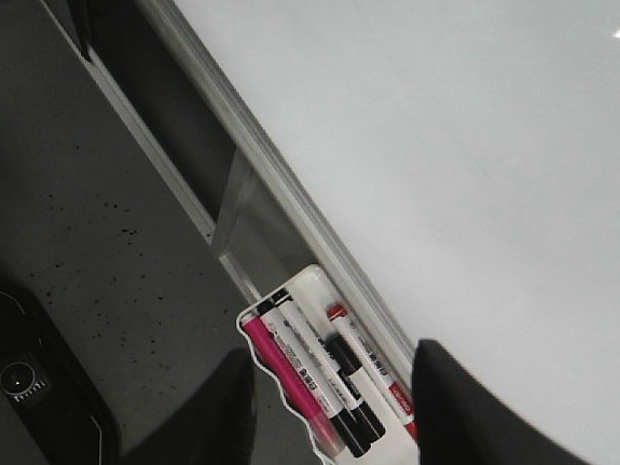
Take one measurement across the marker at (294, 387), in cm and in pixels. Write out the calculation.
Physical span ≈ 13.2 cm
Endpoints: (246, 314), (337, 453)
Span in pixels = √((337 - 246)² + (453 - 314)²) = 166 px
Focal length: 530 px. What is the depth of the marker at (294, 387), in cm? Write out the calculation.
Distance from the camera = focal length · physical span / span in pixels = 530 · 13.2 / 166 = 42.1 cm
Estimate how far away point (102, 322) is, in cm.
102.5
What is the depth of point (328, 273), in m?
0.306
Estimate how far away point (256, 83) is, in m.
0.296
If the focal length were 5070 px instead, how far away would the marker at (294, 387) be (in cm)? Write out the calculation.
Distance from the camera = focal length · physical span / span in pixels = 5070 · 13.2 / 166 = 403.2 cm
